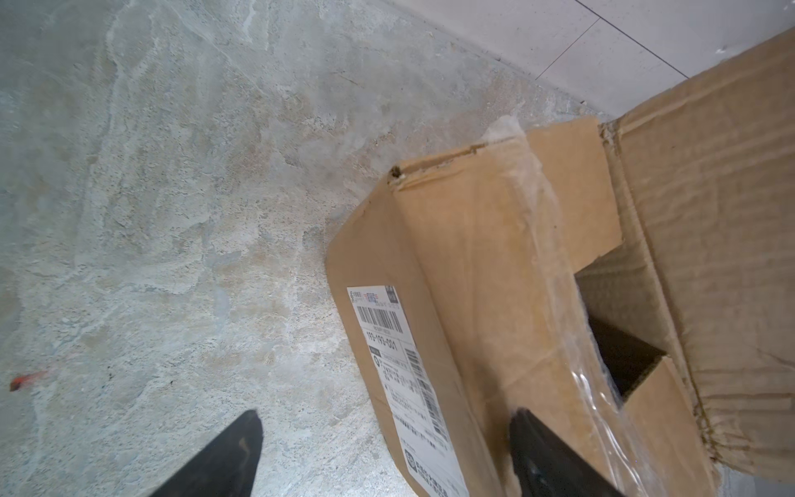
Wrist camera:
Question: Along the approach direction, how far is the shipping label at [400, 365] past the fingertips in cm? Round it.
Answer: 4 cm.

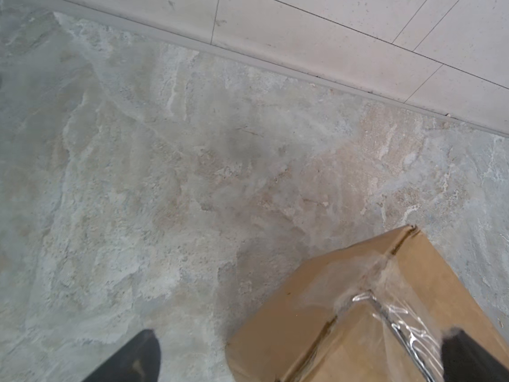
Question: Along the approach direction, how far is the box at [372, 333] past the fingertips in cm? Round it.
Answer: 4 cm.

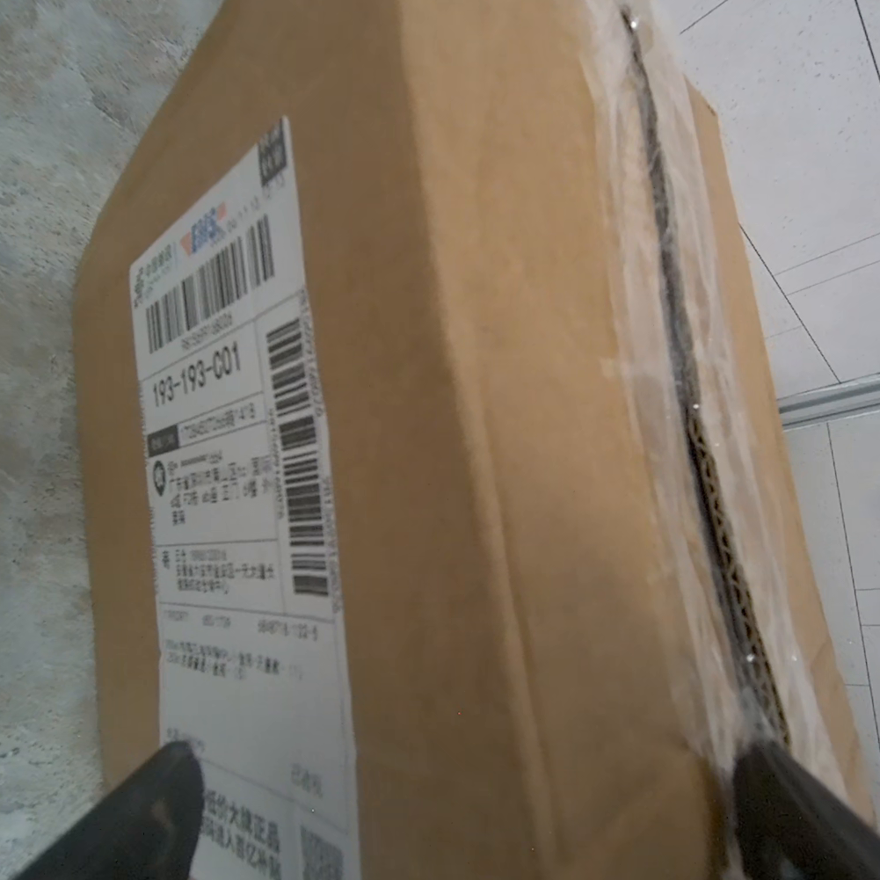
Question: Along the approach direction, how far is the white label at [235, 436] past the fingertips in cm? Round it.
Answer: 4 cm.

